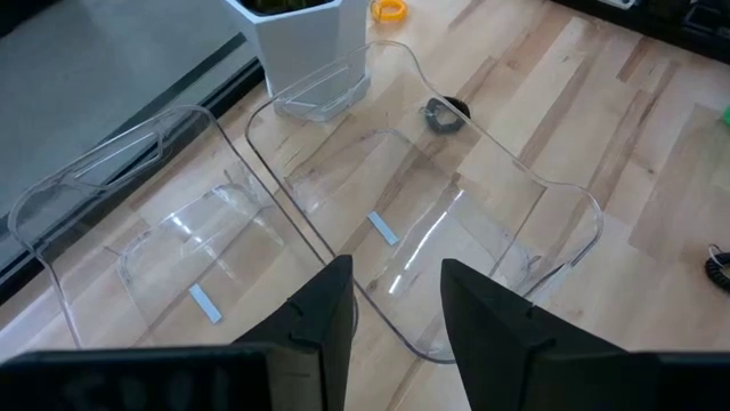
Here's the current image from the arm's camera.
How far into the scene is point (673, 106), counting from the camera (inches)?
16.6 in
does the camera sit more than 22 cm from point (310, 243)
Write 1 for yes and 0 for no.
1
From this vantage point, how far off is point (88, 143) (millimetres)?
1575 mm
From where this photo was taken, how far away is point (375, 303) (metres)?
0.338 m
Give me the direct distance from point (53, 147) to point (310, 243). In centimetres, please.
179.6 cm
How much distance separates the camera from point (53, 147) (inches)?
61.8 in
